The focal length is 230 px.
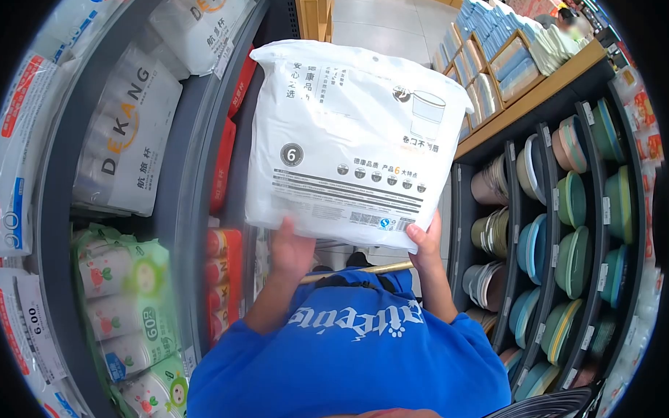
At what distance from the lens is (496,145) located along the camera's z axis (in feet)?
3.725

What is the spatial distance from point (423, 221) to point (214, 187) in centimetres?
53.8

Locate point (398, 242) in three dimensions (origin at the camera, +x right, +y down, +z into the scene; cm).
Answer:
(9.9, 5.1, 33.1)

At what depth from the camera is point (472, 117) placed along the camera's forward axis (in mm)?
1234

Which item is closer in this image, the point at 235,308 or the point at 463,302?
the point at 235,308

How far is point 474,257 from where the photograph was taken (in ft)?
5.496

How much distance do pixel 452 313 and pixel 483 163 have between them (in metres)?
1.449

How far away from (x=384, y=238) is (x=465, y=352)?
219 mm

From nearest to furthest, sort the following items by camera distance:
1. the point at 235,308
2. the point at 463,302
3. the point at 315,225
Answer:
1. the point at 315,225
2. the point at 235,308
3. the point at 463,302

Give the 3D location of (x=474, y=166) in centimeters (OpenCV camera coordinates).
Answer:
(109.7, -34.3, 148.3)

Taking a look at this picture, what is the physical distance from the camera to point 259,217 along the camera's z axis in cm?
30.9

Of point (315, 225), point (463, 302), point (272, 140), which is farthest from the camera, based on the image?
point (463, 302)

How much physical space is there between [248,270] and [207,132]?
1.417 ft

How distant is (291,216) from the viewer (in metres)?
0.306

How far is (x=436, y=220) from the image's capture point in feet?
1.133

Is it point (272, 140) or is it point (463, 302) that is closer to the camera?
point (272, 140)

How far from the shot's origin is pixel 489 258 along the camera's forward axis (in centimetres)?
182.1

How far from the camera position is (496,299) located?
108.2cm

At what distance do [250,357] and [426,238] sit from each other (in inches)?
12.58

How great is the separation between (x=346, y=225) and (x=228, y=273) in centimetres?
39.0

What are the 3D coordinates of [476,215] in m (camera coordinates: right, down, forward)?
(1.173, 0.042, 1.580)

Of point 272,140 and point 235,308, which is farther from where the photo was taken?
point 235,308

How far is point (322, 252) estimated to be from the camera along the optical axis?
1723mm
